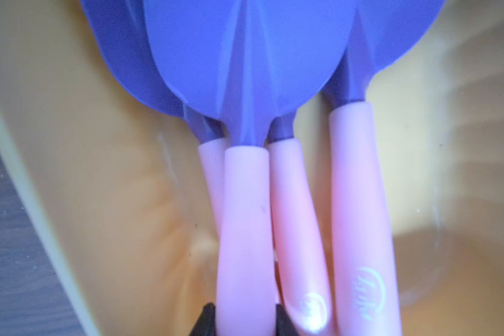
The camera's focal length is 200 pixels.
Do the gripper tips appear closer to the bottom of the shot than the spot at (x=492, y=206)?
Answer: yes
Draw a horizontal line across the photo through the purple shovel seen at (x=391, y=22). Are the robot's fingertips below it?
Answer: yes
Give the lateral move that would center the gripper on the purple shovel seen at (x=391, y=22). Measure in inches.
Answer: right by 2.4 in
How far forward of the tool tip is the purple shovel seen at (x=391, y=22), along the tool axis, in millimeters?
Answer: ~39 mm
